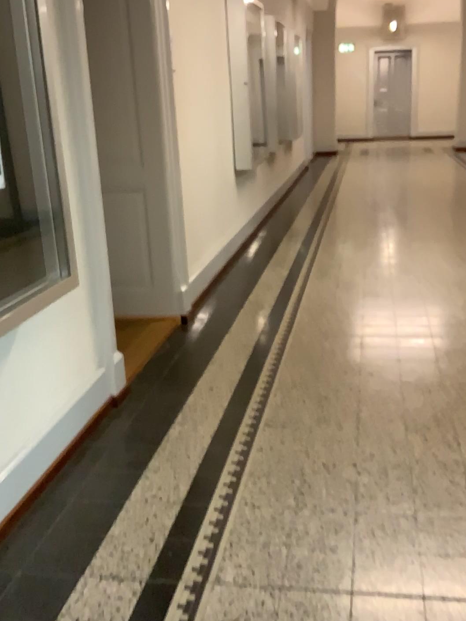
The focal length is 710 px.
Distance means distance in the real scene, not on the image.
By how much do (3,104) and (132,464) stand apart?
4.62ft

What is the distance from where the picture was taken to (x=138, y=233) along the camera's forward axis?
4381 mm

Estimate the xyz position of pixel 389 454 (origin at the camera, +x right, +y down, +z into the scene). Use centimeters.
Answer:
(62, 57, 278)

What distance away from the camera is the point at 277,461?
278 centimetres

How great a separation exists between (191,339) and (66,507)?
6.02 feet

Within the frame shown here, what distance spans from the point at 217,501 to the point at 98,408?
2.98 ft

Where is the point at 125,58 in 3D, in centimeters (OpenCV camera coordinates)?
(-62, -145, 409)

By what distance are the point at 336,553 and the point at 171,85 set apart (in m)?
3.04

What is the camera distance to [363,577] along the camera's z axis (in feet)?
6.85

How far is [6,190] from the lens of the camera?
2.31 metres

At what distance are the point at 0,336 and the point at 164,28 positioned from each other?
263cm

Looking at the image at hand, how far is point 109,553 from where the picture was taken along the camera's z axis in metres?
2.27

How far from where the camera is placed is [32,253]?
2456mm

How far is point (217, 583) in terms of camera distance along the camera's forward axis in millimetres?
2105

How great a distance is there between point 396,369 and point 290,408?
2.31ft

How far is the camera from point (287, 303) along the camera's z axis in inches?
190

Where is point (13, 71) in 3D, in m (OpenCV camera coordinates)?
(-0.71, -0.77, 2.32)

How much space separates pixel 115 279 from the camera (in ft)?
14.6
